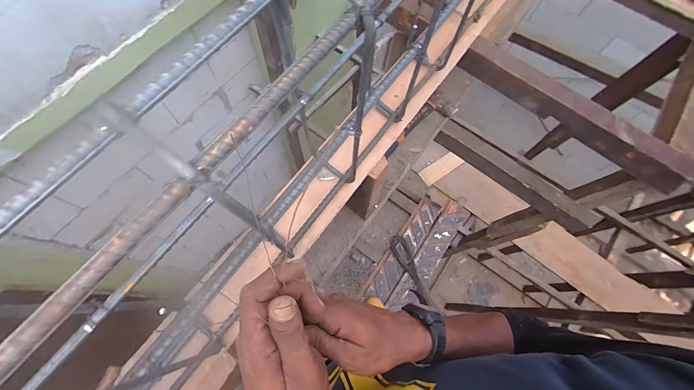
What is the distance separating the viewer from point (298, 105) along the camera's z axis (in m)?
0.37

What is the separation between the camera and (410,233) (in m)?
1.55

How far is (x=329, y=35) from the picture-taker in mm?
214

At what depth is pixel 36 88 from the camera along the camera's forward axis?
3.195ft

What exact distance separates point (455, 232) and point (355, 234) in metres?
0.96

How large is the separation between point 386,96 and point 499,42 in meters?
0.58

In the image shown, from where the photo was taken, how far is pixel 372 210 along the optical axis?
73.8 cm

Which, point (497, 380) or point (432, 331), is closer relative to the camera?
point (497, 380)

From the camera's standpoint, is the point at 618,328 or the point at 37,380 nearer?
the point at 37,380

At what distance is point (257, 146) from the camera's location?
1.169 feet

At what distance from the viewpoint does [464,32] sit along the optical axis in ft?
2.13

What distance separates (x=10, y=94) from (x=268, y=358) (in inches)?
49.76

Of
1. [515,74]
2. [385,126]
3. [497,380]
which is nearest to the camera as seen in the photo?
[497,380]

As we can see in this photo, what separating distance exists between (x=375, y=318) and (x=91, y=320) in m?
0.26

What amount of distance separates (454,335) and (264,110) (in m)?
0.31

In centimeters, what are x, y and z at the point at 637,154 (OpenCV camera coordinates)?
(56.2, -7.8, 60.2)

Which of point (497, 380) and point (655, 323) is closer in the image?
point (497, 380)

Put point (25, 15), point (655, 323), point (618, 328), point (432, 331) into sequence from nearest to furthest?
1. point (432, 331)
2. point (25, 15)
3. point (655, 323)
4. point (618, 328)

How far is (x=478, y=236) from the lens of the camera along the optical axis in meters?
1.42

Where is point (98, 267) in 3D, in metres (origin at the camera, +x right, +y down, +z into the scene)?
(-0.124, 0.036, 0.155)

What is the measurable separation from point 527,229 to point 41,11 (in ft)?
5.44

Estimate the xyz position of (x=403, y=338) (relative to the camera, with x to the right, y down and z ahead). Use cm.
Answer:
(5.7, 14.4, 31.1)

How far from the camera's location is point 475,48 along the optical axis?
0.70 meters
